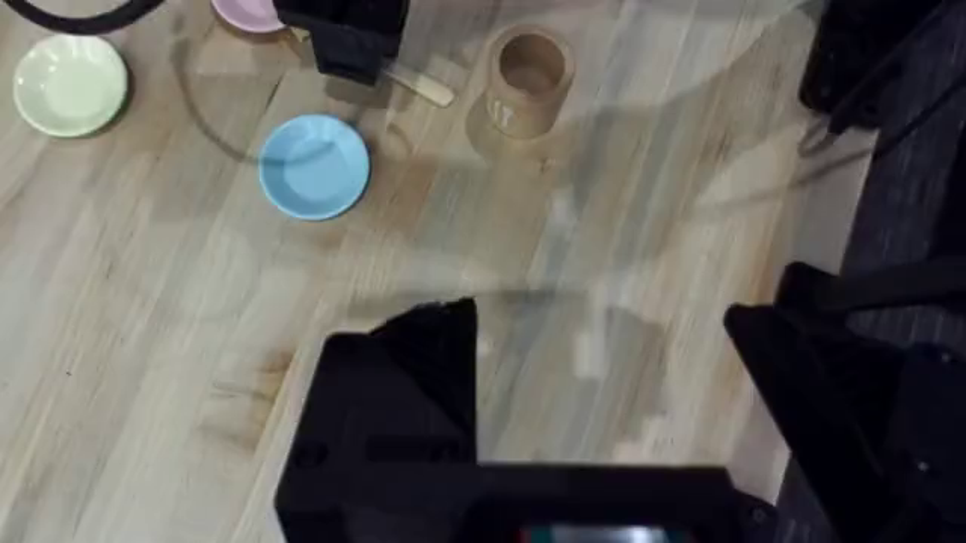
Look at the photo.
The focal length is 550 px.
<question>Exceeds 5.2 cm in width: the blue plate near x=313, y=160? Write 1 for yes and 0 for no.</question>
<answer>1</answer>
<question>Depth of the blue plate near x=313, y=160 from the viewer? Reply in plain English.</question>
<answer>Along the camera's viewing axis, the blue plate near x=313, y=160 is 40.5 cm out.</answer>
